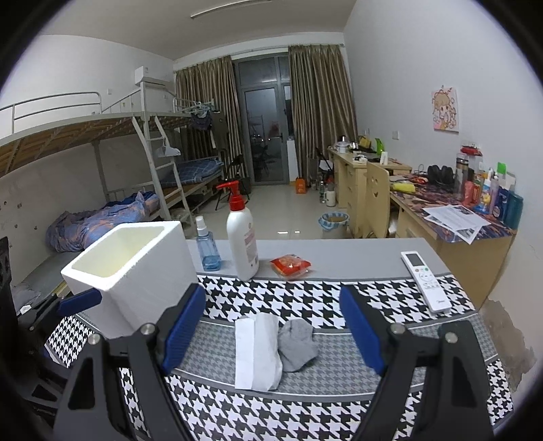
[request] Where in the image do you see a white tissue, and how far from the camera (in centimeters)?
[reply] <256, 351>, 23.2 centimeters
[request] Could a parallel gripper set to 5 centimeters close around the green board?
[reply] not in the image
